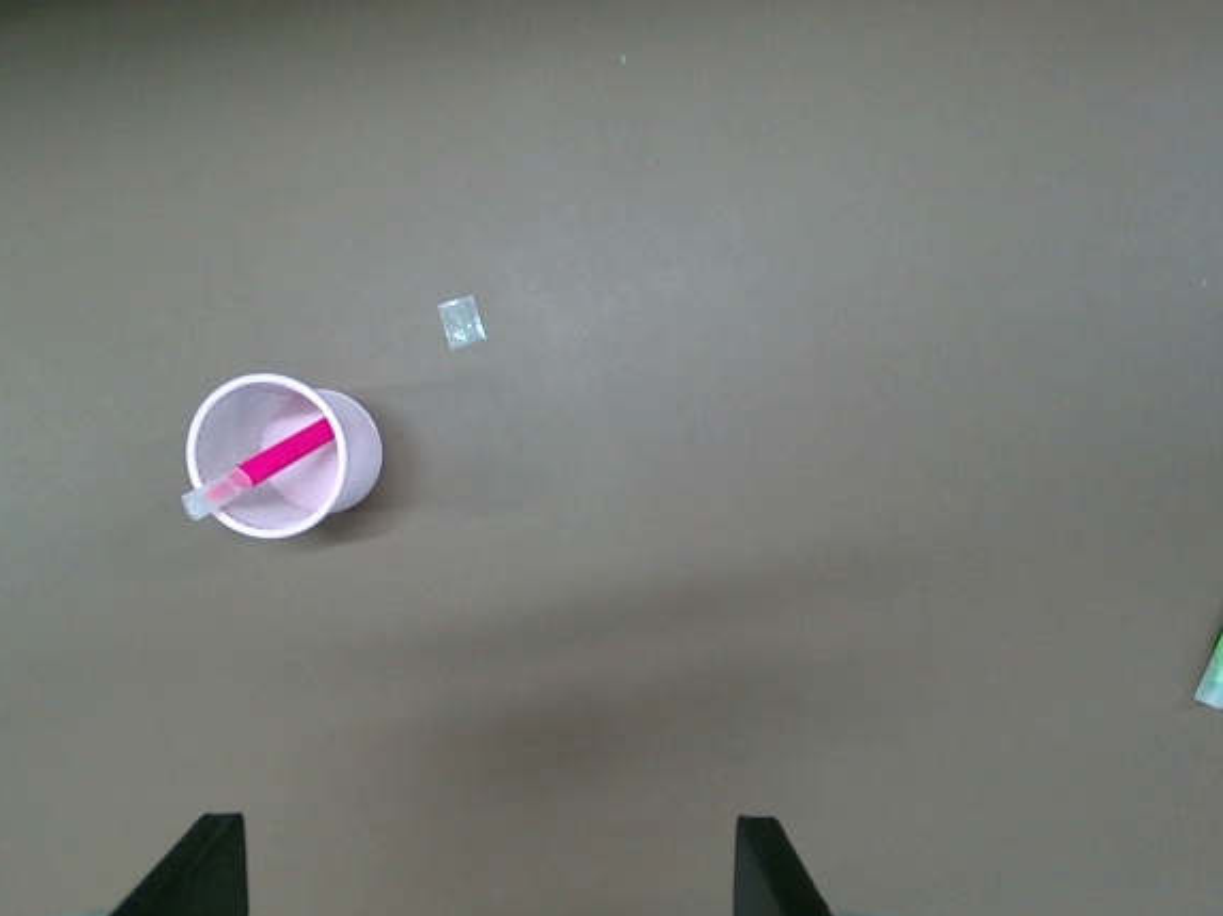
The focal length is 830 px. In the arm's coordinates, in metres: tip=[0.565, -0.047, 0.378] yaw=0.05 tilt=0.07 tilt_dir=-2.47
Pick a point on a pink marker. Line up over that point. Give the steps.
Pink marker: pixel (205, 500)
Going straight down, the gripper lands at: (566, 540)
Gap right in the picture ≈ -0.191 m
Gap up in the picture ≈ 0.040 m
Picture right, in the arm's axes = (cos(yaw), sin(yaw)) = (cos(0.05), sin(0.05)) = (0.999, 0.050)
Picture up, in the arm's axes = (-sin(yaw), cos(yaw)) = (-0.050, 0.999)
Move = gap right · picture right + gap up · picture up = -0.191 · (0.999, 0.050) + 0.040 · (-0.050, 0.999) = (-0.193, 0.030) m
New position = tip + move = (0.565, -0.047) + (-0.193, 0.030) = (0.372, -0.017) m
Distance to move = √((-0.193)² + 0.030²) = 0.195 m
Lined up before the move (within 0.02 m)? 0.195 ≥ 0.02, so no
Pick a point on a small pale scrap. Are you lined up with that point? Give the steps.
Small pale scrap: pixel (462, 321)
Going straight down, the gripper lands at: (566, 540)
Gap right in the picture ≈ -0.064 m
Gap up in the picture ≈ 0.141 m
Picture right, in the arm's axes = (cos(yaw), sin(yaw)) = (cos(0.05), sin(0.05)) = (0.999, 0.050)
Picture up, in the arm's axes = (-sin(yaw), cos(yaw)) = (-0.050, 0.999)
Move = gap right · picture right + gap up · picture up = -0.064 · (0.999, 0.050) + 0.141 · (-0.050, 0.999) = (-0.071, 0.138) m
New position = tip + move = (0.565, -0.047) + (-0.071, 0.138) = (0.494, 0.091) m
Distance to move = √((-0.071)² + 0.138²) = 0.155 m
Lined up (within 0.02 m)? 0.155 ≥ 0.02, so no
